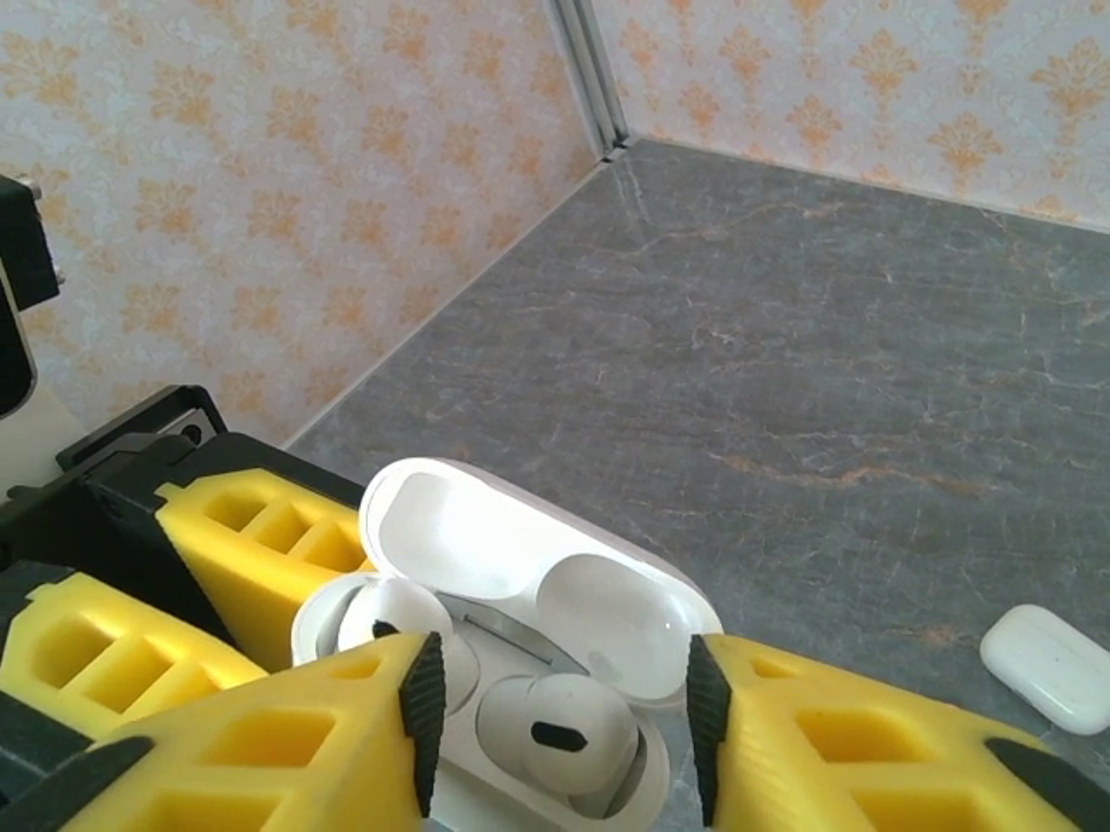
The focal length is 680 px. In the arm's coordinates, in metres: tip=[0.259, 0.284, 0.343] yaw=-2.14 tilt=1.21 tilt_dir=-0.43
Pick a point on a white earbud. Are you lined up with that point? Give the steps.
White earbud: pixel (561, 732)
Where the gripper would land, going straight down: (572, 673)
Error right in the picture ≈ -0.001 m
Error up in the picture ≈ -0.008 m
Picture right, in the arm's axes = (cos(yaw), sin(yaw)) = (cos(-2.14), sin(-2.14)) = (-0.539, -0.842)
Picture up, in the arm's axes = (-sin(yaw), cos(yaw)) = (0.842, -0.539)
Move = error right × picture right + error up × picture up = -0.001 × (-0.539, -0.842) + (-0.008) × (0.842, -0.539) = (-0.006, 0.005) m
Goal = tip + move = (0.259, 0.284) + (-0.006, 0.005) = (0.253, 0.289) m
Distance to move = √((-0.006)² + 0.005²) = 0.008 m
Lined up (within 0.02 m)? 0.008 < 0.02, so yes
